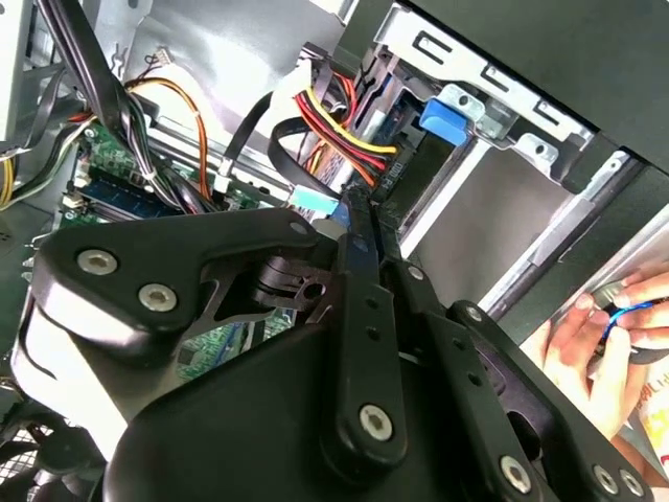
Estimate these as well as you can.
Between the point at x=18, y=20 and the point at x=276, y=52, which is nearer the lens?
the point at x=18, y=20
Say which is more distant from the camera: the point at x=599, y=115 or the point at x=398, y=206.
the point at x=398, y=206
How far does the camera sit from the point at x=553, y=448?
roughly 0.086 metres
